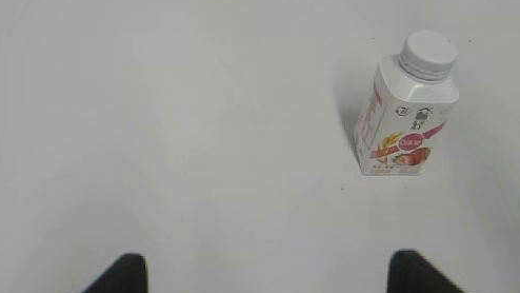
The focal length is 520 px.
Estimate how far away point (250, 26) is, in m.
0.535
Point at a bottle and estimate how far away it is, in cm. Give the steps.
Pixel: (406, 117)
Edge pixels: (383, 175), (436, 33)
Apparent span = sqrt((436 - 383)^2 + (175 - 33)^2) = 152 px
Actual span ≈ 11.7 cm
Depth = focal length * actual span / apparent span = 520 * 11.7 / 152 = 40.0 cm
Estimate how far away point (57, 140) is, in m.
0.417
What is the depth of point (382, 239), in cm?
37.4
